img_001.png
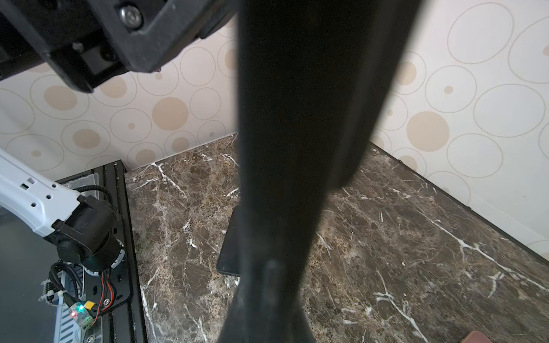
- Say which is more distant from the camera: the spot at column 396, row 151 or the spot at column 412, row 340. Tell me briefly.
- the spot at column 396, row 151
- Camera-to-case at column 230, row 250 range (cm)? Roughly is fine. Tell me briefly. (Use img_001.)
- Somewhere near 46 cm.
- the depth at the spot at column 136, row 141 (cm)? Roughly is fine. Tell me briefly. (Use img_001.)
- Roughly 65 cm from the viewpoint.
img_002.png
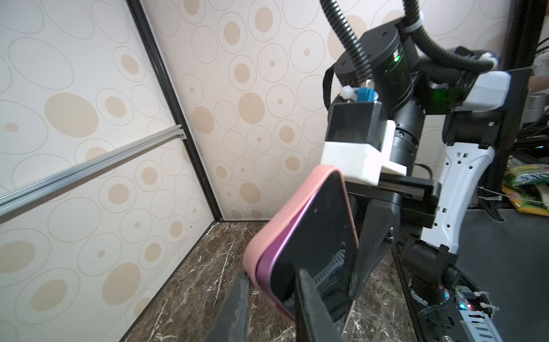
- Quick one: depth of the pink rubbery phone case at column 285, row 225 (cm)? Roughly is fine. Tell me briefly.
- Estimated at 9 cm.
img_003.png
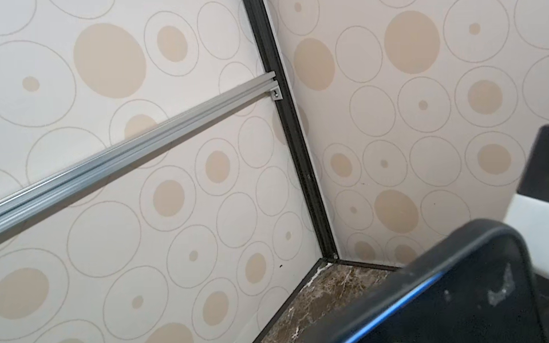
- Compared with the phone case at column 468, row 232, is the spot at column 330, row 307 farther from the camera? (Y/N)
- Y
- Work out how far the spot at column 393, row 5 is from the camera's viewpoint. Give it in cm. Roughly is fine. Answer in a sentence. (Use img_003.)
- Its depth is about 64 cm.
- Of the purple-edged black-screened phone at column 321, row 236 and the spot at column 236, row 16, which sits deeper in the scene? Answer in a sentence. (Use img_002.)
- The more distant is the spot at column 236, row 16.
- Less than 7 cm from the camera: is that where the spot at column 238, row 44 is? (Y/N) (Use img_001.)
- Y
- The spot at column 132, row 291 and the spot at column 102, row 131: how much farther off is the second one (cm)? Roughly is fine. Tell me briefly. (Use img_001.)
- Looks like 18 cm.
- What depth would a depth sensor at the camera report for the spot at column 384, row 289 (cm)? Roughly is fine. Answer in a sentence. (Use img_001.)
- I'd estimate 43 cm.
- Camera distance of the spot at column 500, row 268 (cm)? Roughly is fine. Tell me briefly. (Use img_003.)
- Depth: 10 cm.
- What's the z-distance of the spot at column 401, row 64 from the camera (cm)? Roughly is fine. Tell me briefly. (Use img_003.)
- Estimated at 68 cm.
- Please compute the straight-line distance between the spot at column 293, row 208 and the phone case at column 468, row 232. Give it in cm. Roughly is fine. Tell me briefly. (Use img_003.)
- Looks like 84 cm.
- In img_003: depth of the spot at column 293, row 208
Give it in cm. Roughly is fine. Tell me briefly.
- 94 cm.
